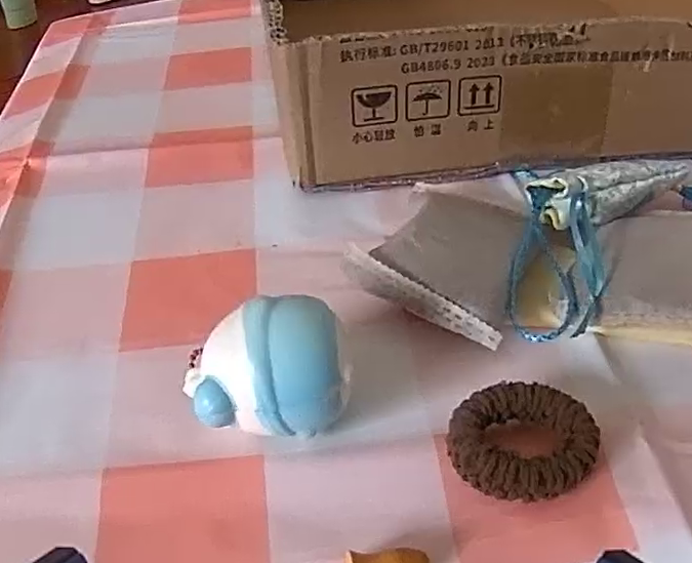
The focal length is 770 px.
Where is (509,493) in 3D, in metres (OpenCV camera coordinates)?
(0.049, 0.063, 0.221)

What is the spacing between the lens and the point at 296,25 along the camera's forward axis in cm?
50.3

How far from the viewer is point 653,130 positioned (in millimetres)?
367

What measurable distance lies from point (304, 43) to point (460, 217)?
0.319ft

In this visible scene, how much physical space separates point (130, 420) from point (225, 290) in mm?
75

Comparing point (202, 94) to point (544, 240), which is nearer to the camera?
point (544, 240)

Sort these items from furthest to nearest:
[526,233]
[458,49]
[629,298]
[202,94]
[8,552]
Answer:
[202,94] > [458,49] > [526,233] > [629,298] > [8,552]

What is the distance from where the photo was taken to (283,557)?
21.6cm

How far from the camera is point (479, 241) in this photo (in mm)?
293

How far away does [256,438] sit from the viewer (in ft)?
0.83

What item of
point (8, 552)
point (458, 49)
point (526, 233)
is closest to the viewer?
point (8, 552)

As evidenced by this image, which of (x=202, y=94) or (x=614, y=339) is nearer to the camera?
(x=614, y=339)

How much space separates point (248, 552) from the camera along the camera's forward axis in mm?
218

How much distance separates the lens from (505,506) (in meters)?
0.23

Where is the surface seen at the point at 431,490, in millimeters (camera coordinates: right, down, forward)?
(27, 66, 234)

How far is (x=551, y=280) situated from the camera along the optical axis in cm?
29.1

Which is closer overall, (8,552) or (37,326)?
(8,552)

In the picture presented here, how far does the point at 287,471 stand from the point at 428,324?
8.4cm

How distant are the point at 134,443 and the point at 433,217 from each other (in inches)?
5.63

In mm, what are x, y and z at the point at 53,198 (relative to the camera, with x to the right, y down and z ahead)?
(-148, -45, 368)

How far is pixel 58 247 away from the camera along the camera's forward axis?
0.34 metres

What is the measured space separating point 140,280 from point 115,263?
0.75 inches

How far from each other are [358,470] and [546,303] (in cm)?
10.1
